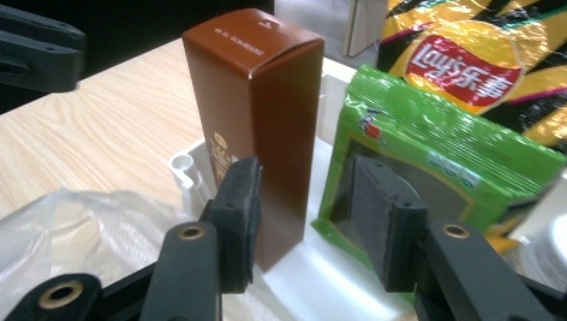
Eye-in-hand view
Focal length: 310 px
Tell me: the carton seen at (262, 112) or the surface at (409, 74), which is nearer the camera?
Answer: The carton seen at (262, 112).
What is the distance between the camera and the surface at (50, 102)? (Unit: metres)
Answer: 0.422 metres.
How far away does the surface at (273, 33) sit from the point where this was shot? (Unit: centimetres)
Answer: 14.7 centimetres.
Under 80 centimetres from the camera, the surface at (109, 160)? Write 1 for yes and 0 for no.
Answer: 1
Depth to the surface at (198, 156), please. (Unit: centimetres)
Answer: 25.3 centimetres.
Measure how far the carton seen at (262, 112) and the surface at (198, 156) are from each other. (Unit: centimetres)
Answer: 12.4 centimetres.
